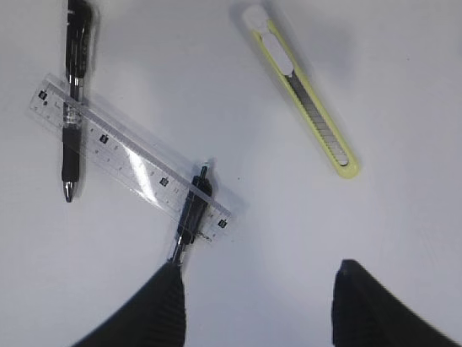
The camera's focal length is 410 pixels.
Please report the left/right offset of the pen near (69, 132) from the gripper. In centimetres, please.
Something like 12.4 cm left.
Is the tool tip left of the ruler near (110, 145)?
No
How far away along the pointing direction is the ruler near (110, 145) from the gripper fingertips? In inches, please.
Something like 6.9 in.
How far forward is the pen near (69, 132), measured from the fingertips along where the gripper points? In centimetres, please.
Close to 18.0 cm.
